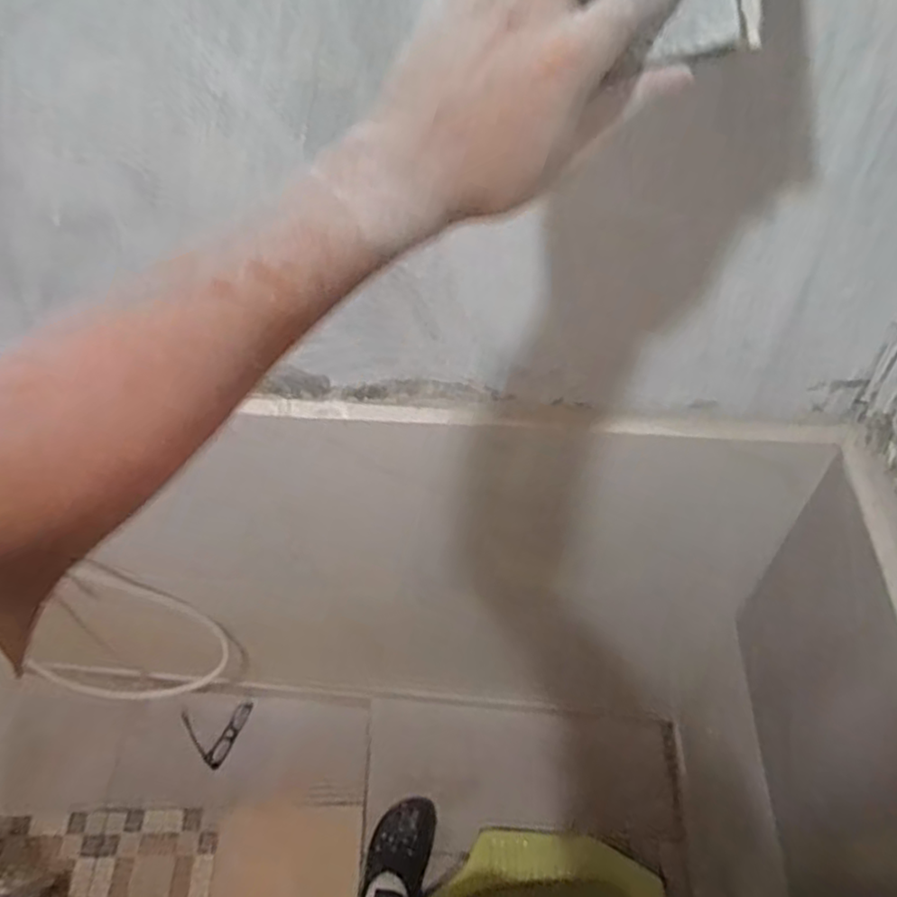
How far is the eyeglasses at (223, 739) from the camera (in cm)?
157.1
